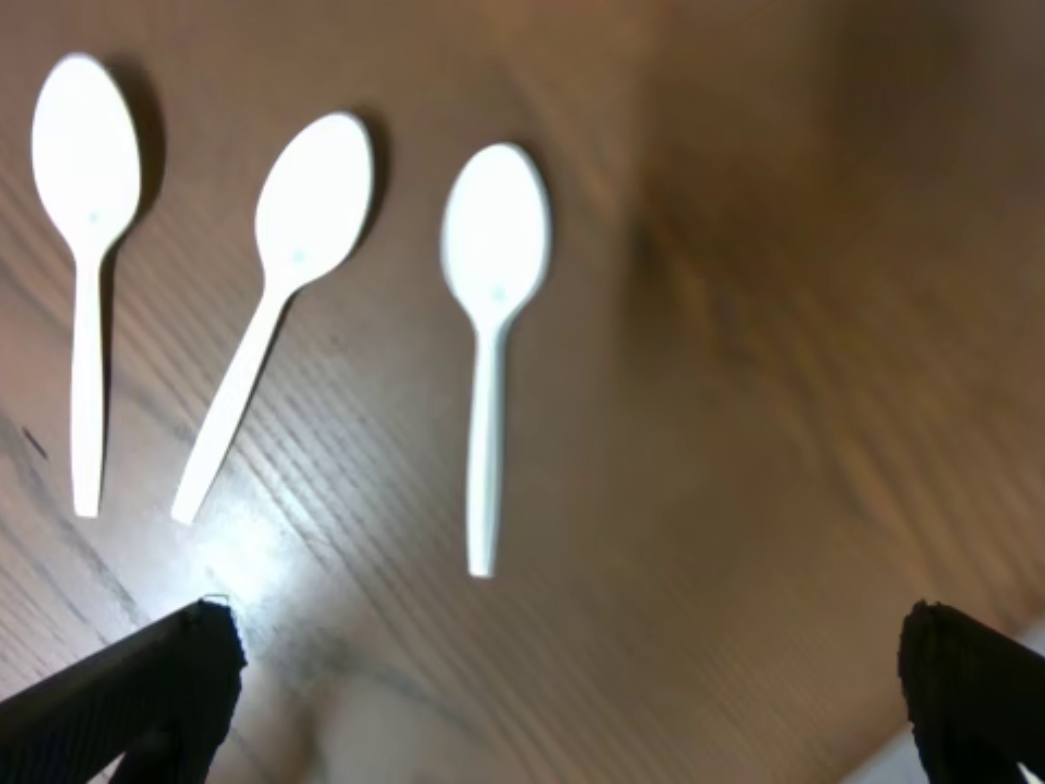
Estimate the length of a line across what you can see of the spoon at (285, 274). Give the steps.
Actual span ≈ 17.3 cm
Edge pixels: (186, 524), (349, 115)
Span in the image = √((349 - 186)² + (524 - 115)²) = 440 px
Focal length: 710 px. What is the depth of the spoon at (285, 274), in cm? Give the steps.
Distance from the camera = focal length · actual span / span in the image = 710 · 17.3 / 440 = 27.9 cm
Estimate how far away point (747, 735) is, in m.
0.310
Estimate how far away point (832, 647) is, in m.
0.308
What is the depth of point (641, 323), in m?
0.286
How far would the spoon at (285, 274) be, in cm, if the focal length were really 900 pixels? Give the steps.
Distance from the camera = focal length · actual span / span in the image = 900 · 17.3 / 440 = 35.4 cm
